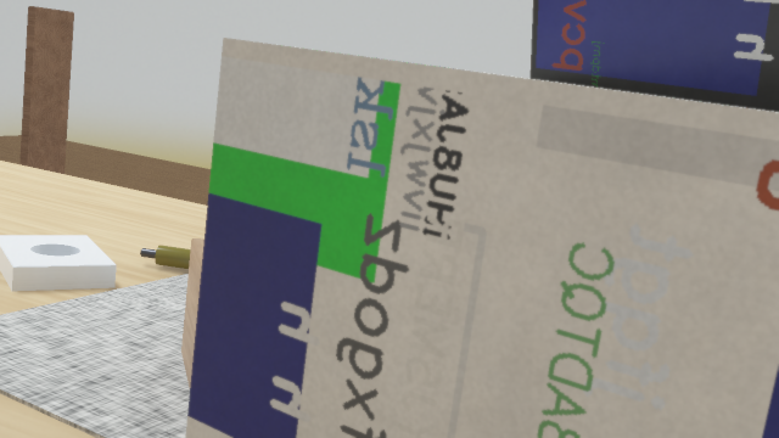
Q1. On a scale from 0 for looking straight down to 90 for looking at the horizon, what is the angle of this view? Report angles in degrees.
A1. 79 deg

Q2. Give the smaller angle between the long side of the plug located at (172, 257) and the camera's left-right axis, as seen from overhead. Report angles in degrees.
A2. 4 deg

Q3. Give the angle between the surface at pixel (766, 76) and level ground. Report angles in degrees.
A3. 74 deg

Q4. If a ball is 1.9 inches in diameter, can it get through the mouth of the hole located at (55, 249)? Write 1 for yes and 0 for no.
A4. 0

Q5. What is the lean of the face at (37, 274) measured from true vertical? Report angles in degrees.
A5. 0 deg

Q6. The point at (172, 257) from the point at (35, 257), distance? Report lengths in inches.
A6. 3.2 inches

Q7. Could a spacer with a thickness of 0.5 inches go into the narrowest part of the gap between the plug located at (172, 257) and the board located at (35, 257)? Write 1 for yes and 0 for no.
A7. 1

